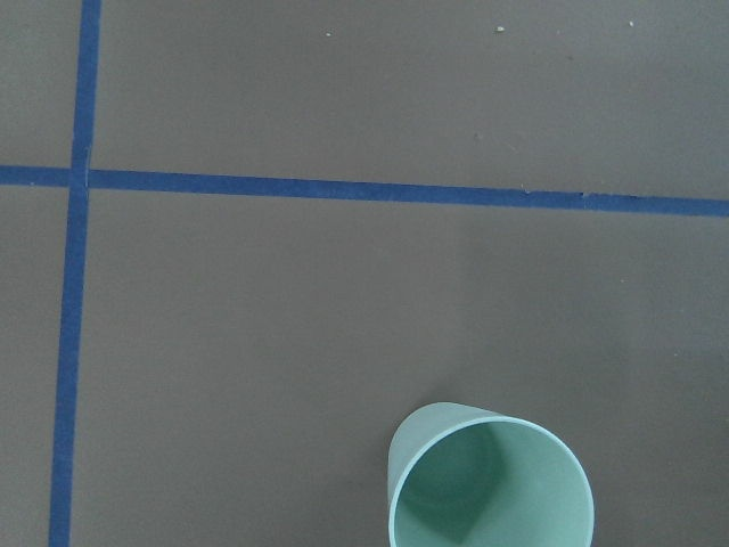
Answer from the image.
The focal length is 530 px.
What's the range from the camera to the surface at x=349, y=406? It's roughly 10.6 in from the lens.
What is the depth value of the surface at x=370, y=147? Close to 10.9 in.
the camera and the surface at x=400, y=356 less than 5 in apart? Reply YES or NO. NO
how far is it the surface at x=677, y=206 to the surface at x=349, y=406 I'd say 8.2 in.
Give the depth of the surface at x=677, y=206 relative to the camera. Looks like 11.4 in.
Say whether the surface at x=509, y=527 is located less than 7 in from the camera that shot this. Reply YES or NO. NO
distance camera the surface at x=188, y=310 Approximately 10.4 in.
